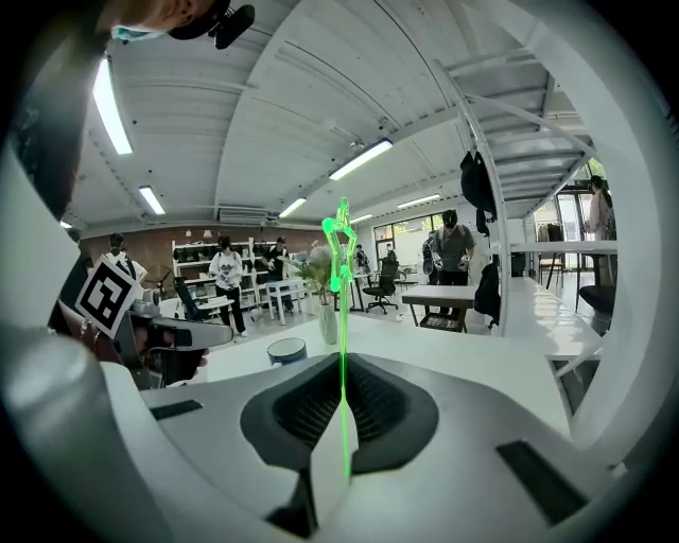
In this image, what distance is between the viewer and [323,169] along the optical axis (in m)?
4.059

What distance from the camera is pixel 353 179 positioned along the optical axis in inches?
183.62

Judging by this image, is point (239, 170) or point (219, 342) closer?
point (219, 342)

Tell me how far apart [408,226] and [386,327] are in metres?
6.151

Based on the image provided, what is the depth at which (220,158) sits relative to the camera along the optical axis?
2.732 meters

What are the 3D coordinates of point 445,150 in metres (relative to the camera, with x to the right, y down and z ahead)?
(2.751, -3.212, 3.092)

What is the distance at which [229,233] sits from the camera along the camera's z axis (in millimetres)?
5619

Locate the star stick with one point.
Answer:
(342,278)

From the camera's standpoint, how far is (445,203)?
5097 mm

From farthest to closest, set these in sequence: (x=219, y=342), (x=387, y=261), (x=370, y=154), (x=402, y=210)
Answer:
1. (x=402, y=210)
2. (x=387, y=261)
3. (x=370, y=154)
4. (x=219, y=342)

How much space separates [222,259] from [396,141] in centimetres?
467.7

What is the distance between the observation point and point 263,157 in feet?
10.237

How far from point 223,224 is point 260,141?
4225mm

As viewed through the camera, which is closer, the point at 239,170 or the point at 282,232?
the point at 239,170

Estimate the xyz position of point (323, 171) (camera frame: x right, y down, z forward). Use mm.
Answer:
(-460, -2961, 4163)

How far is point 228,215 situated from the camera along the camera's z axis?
5.200 m

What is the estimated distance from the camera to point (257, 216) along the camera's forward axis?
582.7cm

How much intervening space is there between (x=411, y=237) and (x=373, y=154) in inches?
149.81
